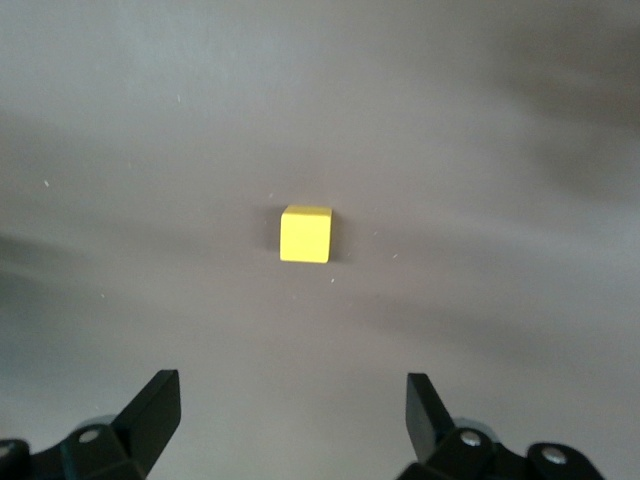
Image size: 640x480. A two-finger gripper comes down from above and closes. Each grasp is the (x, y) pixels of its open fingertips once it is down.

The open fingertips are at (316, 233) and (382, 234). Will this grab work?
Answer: No

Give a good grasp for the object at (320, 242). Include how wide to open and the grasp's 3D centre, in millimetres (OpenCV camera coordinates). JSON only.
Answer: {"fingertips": [[275, 229], [341, 232]], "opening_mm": 71, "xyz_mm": [-15, -11, 417]}

